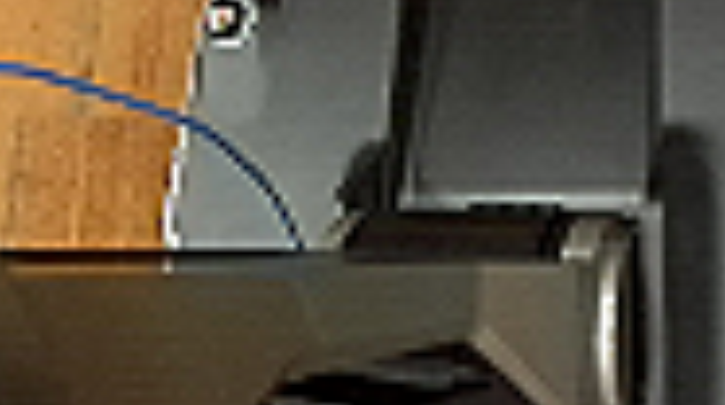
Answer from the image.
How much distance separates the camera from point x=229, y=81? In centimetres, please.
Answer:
63.0 centimeters
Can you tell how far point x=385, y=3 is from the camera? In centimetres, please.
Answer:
54.8 centimeters
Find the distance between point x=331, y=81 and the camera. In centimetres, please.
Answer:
56.6 centimeters
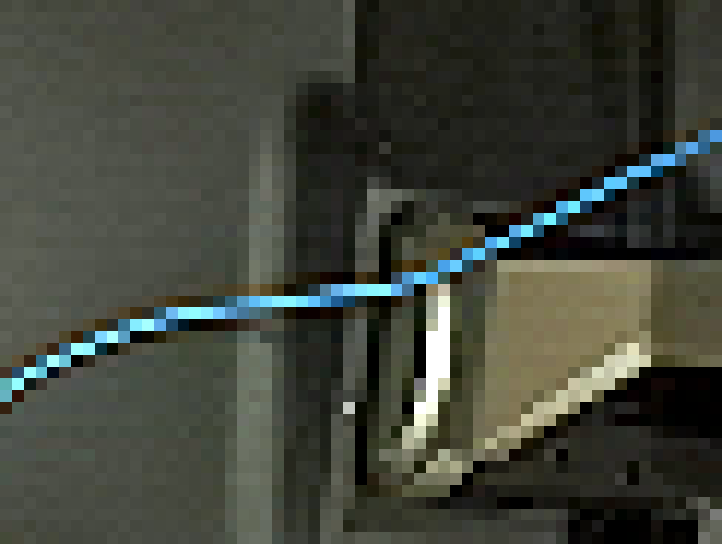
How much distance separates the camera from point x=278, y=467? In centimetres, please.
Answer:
44.7 centimeters
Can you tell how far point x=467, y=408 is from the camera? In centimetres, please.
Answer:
39.2 centimeters
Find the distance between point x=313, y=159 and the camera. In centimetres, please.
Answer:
48.1 centimeters
